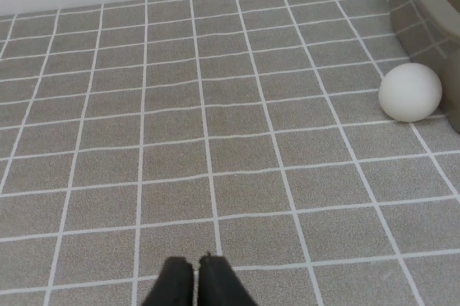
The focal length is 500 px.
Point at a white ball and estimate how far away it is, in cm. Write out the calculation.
Location: (409, 89)
Endpoints: (410, 63), (410, 122)
Size in the image = 122 - 63 = 59 px
True size ~ 4.0 cm
Depth = focal length * true size / size in the image = 500 * 4.0 / 59 = 33.9 cm
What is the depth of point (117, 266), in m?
0.29
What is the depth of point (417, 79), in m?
0.34
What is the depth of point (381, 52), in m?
0.42
